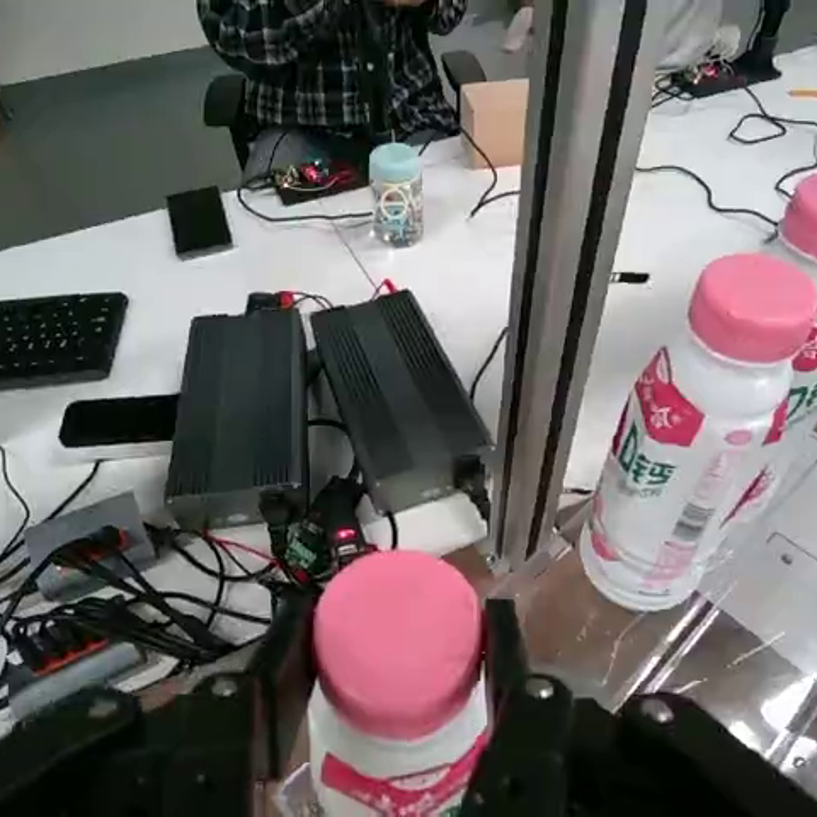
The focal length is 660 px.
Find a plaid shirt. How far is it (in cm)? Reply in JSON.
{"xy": [303, 58], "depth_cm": 151.9}
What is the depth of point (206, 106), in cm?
151.6
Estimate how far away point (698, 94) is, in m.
1.220
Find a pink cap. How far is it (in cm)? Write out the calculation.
Location: (397, 625)
Edges: (397, 552), (397, 737)
Size in pixels = 737 − 552 = 185 px
Real size ≈ 3.8 cm
Depth = focal length × real size / size in pixels = 660 × 3.8 / 185 = 13.6 cm
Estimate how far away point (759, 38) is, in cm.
124.7
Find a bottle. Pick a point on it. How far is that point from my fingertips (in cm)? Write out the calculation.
Where the fingertips would meet: pixel (402, 632), depth ≈ 15.6 cm
Bottle: pixel (708, 399), depth ≈ 23.9 cm
Ahead = object depth − fingertip depth = 23.9 − 15.6 = 8.3 cm
Right of the fingertips ≈ 10.7 cm
Down from the fingertips ≈ -5.7 cm
Total distance = √(ahead² + right² + down²) = √(8.3² + 10.7² + (-5.7)²) = 14.7 cm
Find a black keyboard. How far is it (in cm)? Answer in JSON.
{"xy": [38, 341], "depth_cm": 77.5}
